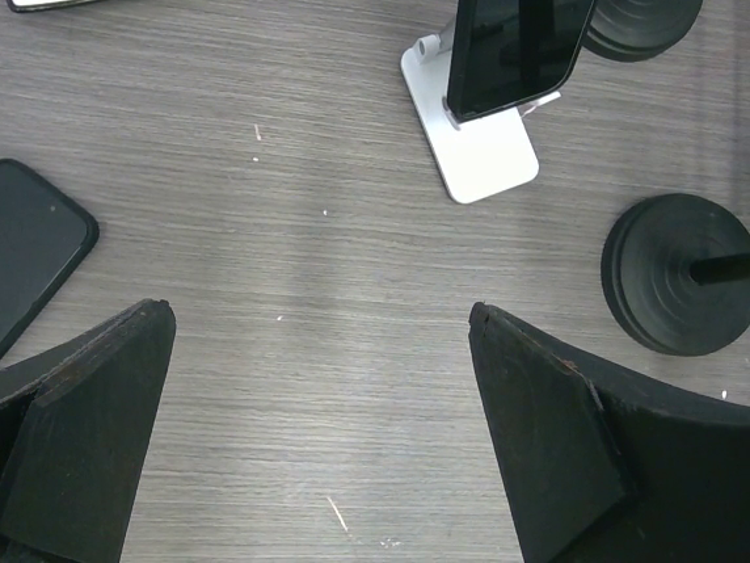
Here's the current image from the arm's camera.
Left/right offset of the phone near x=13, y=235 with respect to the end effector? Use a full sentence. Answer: The sideways correction needed to align the end effector with the phone near x=13, y=235 is 18.0 cm to the left.
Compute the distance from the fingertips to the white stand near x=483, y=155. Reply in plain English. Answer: Distance from the fingertips to the white stand near x=483, y=155: 23.1 cm.
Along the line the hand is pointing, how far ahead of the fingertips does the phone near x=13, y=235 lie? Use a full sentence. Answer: The approach depth from the fingertips to the phone near x=13, y=235 is about 11.6 cm.
